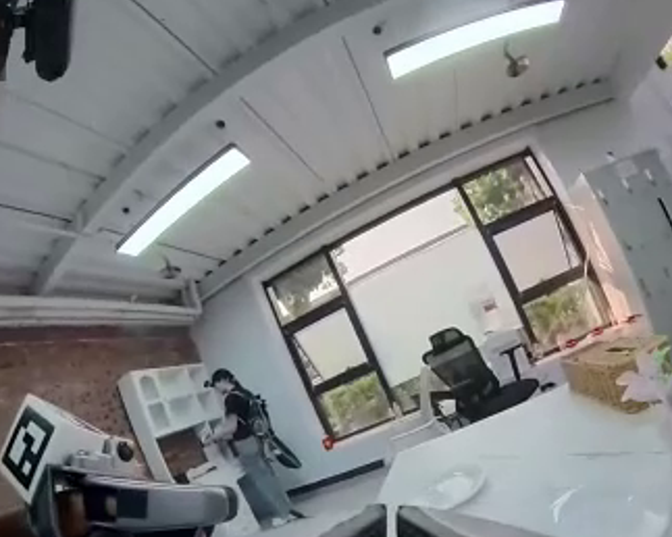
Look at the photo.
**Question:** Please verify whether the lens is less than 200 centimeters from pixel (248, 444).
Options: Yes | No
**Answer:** No

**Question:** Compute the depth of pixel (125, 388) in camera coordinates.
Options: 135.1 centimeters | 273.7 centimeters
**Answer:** 273.7 centimeters

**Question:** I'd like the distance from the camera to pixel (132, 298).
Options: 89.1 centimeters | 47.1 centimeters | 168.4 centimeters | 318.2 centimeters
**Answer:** 318.2 centimeters

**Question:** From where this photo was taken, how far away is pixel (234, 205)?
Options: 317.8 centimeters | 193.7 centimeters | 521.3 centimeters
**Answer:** 317.8 centimeters

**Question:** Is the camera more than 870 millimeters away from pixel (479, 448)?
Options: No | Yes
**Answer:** No

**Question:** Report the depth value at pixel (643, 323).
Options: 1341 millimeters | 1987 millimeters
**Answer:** 1987 millimeters

